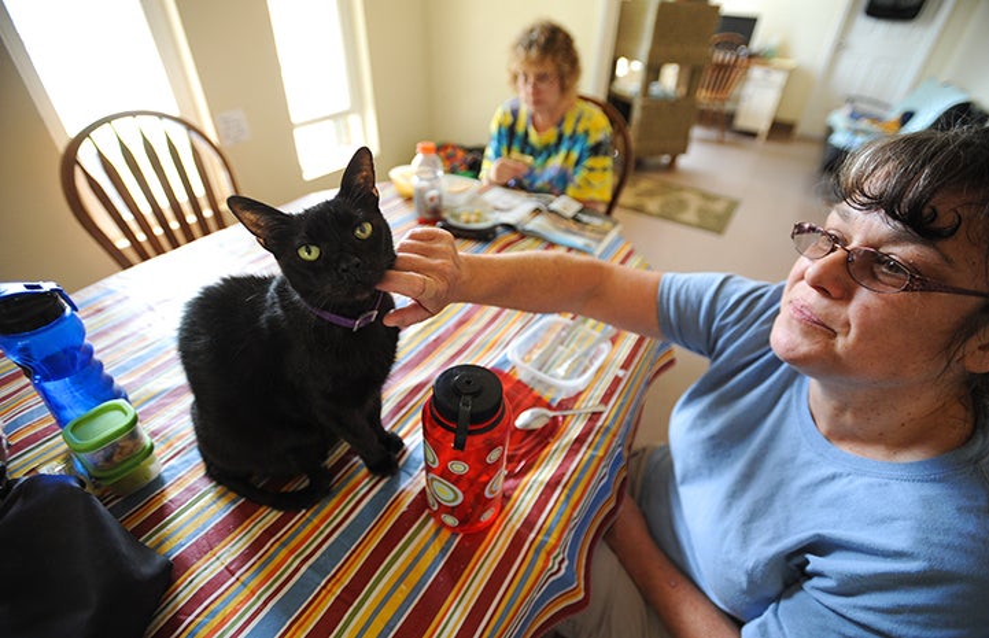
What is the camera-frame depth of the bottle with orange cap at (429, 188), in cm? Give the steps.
Edges: (429, 141), (426, 225)
Physical span across the line of sight ≈ 25.5 cm
Apparent span = sqrt((429 - 426)^2 + (225 - 141)^2) = 84 px
Focal length ≈ 430 px
Distance from the camera = focal length * physical span / apparent span = 430 * 25.5 / 84 = 130.5 cm
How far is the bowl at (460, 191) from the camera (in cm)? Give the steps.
Edges: (443, 185), (481, 185)
Physical span across the line of sight ≈ 12.5 cm
Apparent span = 481 - 443 = 38 px
Distance from the camera = focal length * physical span / apparent span = 430 * 12.5 / 38 = 141.4 cm
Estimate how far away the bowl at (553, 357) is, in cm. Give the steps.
Edges: (523, 332), (593, 378)
Physical span across the line of sight ≈ 17.3 cm
Apparent span = sqrt((593 - 523)^2 + (378 - 332)^2) = 84 px
Distance from the camera = focal length * physical span / apparent span = 430 * 17.3 / 84 = 88.6 cm
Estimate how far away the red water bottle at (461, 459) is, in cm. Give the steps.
Edges: (467, 364), (467, 533)
Physical span across the line of sight ≈ 19.8 cm
Apparent span = 533 - 364 = 169 px
Distance from the camera = focal length * physical span / apparent span = 430 * 19.8 / 169 = 50.4 cm
